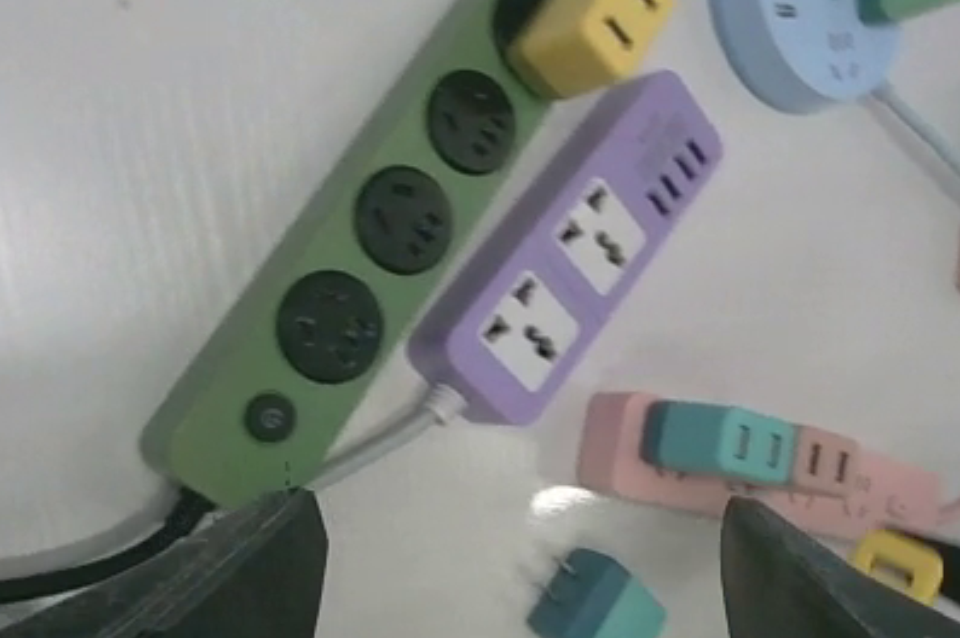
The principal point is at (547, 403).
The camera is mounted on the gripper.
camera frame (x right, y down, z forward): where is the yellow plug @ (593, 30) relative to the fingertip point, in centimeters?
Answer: (1.9, -13.6, 15.3)
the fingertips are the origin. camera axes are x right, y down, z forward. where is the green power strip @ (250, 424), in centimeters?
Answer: (-8.7, -1.0, 14.2)
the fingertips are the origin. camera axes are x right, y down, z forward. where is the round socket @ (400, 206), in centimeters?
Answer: (-4.4, -8.2, 16.5)
